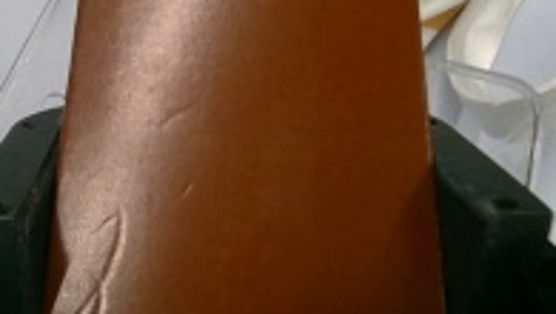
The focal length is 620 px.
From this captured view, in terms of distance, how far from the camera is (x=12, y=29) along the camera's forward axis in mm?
275

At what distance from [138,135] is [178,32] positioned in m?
0.016

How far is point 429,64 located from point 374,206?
0.714 feet

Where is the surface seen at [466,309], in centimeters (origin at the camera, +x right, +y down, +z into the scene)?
(2.2, 1.8, 8.1)

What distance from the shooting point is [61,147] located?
0.080 m

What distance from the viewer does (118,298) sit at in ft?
0.245

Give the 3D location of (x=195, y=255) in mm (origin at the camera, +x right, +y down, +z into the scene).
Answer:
(-11, 12, 78)

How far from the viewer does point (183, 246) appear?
7.8 centimetres

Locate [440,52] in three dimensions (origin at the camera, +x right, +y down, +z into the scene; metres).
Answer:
(0.070, -0.047, 0.291)

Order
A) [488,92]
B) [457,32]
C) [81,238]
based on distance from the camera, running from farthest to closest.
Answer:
1. [457,32]
2. [488,92]
3. [81,238]

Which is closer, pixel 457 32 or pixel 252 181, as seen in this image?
pixel 252 181

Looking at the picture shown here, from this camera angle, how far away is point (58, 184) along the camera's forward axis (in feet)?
0.254

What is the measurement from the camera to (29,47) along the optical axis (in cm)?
27.2

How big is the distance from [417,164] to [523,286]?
0.019m

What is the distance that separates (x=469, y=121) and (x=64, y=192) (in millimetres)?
230

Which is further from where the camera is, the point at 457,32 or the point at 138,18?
the point at 457,32

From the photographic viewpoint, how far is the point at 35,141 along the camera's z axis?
0.084 meters

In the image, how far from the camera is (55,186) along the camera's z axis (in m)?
0.078

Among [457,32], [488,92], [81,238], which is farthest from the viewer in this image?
[457,32]

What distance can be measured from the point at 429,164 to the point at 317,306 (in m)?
0.025

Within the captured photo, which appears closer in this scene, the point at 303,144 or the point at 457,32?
the point at 303,144

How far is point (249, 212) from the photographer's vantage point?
0.081m

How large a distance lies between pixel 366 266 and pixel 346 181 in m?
0.011
